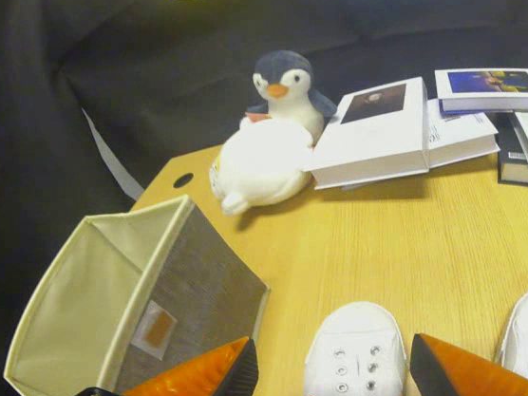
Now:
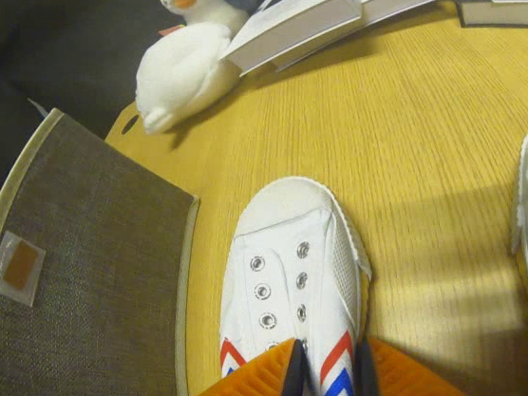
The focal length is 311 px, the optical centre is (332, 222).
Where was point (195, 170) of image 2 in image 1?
[266, 260]
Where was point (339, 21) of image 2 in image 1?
[409, 169]
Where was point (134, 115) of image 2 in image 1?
[191, 174]
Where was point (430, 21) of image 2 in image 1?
[474, 170]
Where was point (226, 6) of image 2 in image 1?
[309, 106]
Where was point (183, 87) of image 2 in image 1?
[265, 186]
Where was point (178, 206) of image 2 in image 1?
[257, 293]
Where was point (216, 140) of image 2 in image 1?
[286, 238]
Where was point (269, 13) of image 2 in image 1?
[348, 135]
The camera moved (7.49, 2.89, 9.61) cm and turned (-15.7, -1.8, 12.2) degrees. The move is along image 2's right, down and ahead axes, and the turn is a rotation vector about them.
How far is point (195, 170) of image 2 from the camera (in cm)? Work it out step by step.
Match in image 1: (266, 260)
Lens distortion: too large to triangulate
Estimated depth ≈ 31.8 cm
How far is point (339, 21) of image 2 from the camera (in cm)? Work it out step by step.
Match in image 1: (409, 169)
Lens distortion: too large to triangulate
Estimated depth ≈ 23.7 cm
